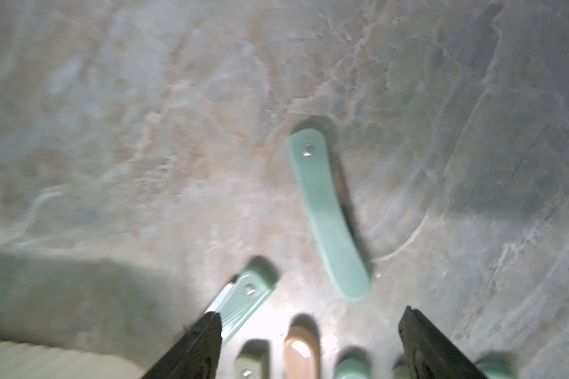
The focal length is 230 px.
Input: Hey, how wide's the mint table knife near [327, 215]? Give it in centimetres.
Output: 2.1 cm.
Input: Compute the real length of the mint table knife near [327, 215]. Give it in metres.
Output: 0.100 m.
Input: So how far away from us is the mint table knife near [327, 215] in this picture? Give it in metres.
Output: 0.140 m.
